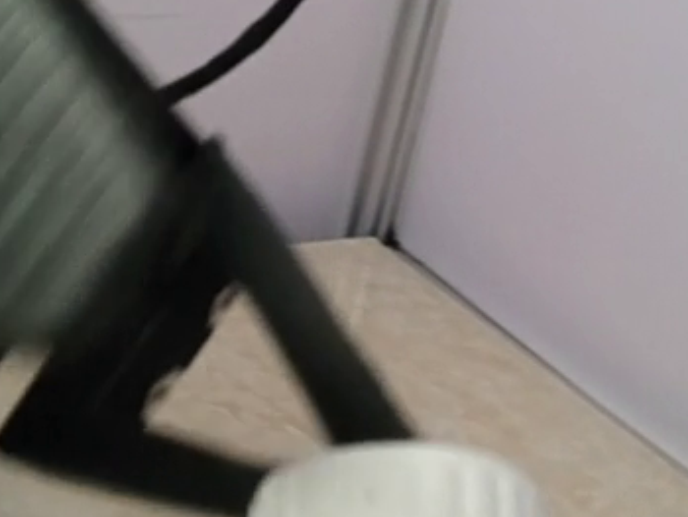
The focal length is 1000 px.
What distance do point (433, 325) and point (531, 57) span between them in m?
0.226

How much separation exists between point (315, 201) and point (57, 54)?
2.756 feet

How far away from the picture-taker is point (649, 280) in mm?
705

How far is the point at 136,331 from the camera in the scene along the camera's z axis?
17.3 cm

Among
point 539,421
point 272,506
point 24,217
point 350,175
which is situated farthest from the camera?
point 350,175

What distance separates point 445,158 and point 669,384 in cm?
29.0

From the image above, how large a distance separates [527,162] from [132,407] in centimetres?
65.7

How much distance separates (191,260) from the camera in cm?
17.4

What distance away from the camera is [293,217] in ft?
2.971

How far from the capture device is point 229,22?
2.533 feet

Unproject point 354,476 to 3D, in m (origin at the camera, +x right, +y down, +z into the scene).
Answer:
(0.001, 0.019, 0.087)

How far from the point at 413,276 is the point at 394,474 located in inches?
29.65

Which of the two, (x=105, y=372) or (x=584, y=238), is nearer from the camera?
(x=105, y=372)

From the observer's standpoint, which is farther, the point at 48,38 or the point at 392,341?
the point at 392,341

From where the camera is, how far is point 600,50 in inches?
28.42

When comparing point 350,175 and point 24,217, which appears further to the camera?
point 350,175

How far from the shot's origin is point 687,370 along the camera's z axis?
0.685 meters

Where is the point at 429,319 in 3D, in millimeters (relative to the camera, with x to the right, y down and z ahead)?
(66, 47, 774)

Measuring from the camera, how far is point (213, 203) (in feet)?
0.578

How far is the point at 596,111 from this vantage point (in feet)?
2.398

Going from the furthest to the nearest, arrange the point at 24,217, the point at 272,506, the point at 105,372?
the point at 105,372 → the point at 272,506 → the point at 24,217

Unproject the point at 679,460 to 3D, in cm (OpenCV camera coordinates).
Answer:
(23.9, 14.6, 68.8)
